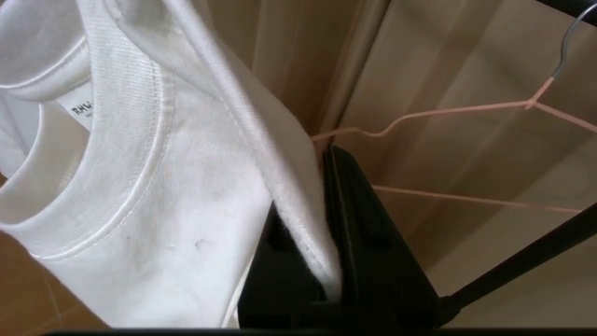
Which is further off, pixel (449, 233) or pixel (447, 66)? Answer in JSON.
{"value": "pixel (449, 233)"}

What distance is there between pixel (447, 66) and pixel (422, 156), in millimetres? Answer in JSON.
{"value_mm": 184}

What's the spatial distance between pixel (421, 114) and pixel (449, 233), in millimetres? Answer in JSON.
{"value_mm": 269}

Give me the depth of pixel (523, 153). Give it in millimetres. Answer in JSON.
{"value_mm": 477}

How far away from the viewer does pixel (562, 285) sit, in millimetres? Answer in JSON.
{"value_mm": 507}

What's the distance from my viewpoint to pixel (421, 114), in millimetres? Answer in JSON.
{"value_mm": 582}

